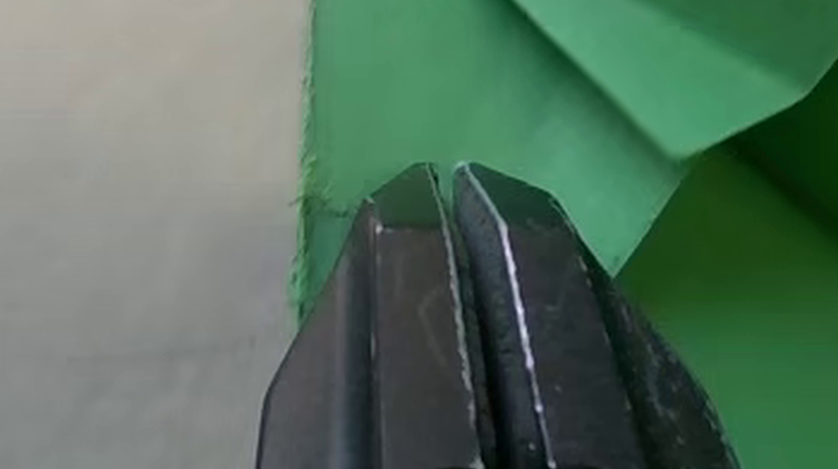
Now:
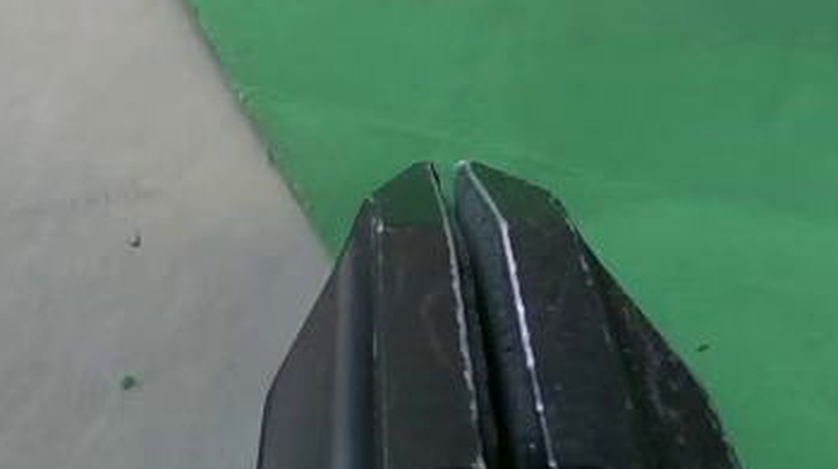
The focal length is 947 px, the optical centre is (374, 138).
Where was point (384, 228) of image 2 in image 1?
on the gripper
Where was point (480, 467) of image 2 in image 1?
on the gripper
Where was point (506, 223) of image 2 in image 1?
on the gripper
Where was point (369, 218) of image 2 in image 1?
on the gripper
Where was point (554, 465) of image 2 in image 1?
on the gripper
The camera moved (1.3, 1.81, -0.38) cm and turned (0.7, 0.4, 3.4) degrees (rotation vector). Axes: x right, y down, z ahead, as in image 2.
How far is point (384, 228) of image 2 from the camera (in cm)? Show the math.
In image 1: it moves with the camera, so can't triangulate
Depth: about 7.6 cm
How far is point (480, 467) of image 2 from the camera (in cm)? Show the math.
In image 1: it moves with the camera, so can't triangulate
Depth: about 5.9 cm
